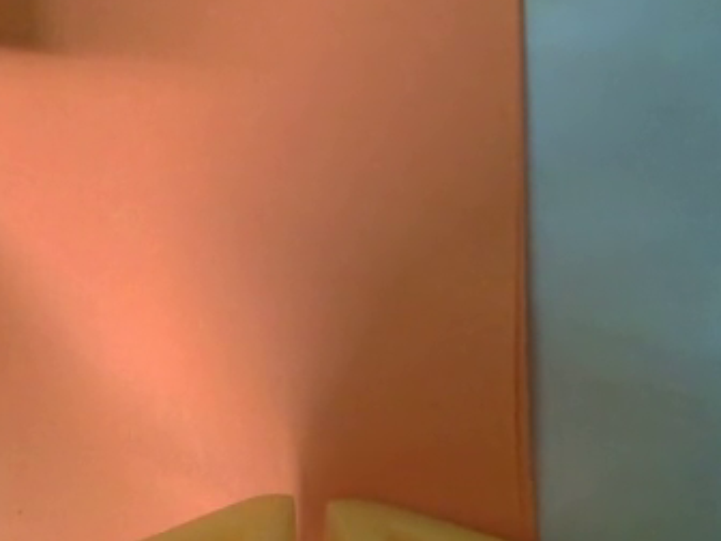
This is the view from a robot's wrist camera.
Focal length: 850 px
The picture puts the point at [56, 271] at a depth of 9.4 centimeters.
A string stretched from the point at [239, 295] to the point at [56, 271] would measure 2.6 centimeters.
The camera's distance to the point at [239, 295] comes out to 8.2 centimeters.
In camera coordinates, the point at [318, 241] has a depth of 7.5 centimeters.
From the camera's viewpoint, the closer of the point at [303, 271] and the point at [20, 284] is the point at [303, 271].
Seen from the camera, the point at [458, 198] lies at a depth of 6.7 centimeters.
